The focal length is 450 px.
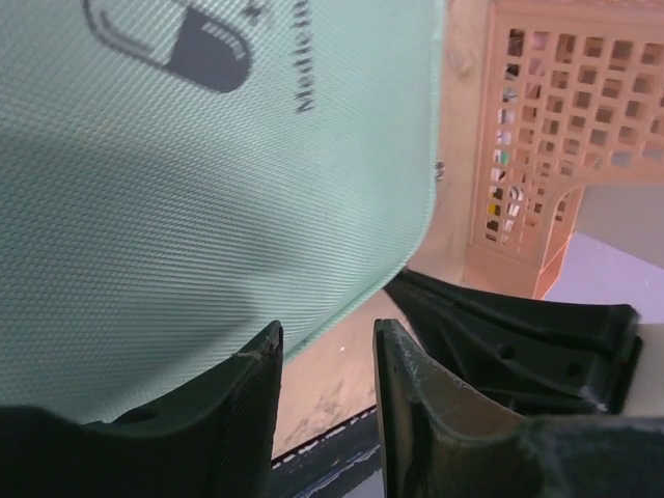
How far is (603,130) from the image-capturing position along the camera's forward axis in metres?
0.347

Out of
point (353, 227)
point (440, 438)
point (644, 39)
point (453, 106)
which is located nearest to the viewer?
point (440, 438)

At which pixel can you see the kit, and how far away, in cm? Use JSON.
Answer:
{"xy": [121, 208], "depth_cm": 11.4}

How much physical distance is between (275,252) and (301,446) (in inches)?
12.35

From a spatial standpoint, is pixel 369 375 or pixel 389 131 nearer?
pixel 389 131

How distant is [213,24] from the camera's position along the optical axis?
0.117 metres

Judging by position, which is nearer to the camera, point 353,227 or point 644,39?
point 353,227

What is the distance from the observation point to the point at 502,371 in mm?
229

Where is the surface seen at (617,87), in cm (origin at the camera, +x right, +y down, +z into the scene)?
(21.8, -12.3, 32.5)

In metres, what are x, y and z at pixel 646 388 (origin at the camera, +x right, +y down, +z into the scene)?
(0.147, 0.065, 0.196)

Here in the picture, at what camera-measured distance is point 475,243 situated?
0.508 meters

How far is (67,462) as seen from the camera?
0.132 ft

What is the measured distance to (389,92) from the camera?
18.1 centimetres

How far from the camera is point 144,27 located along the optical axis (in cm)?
10.6

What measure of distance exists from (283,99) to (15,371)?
0.333ft

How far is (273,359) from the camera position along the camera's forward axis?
0.112 meters

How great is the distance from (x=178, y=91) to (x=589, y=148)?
35.9cm

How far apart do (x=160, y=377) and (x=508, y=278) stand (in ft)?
1.442
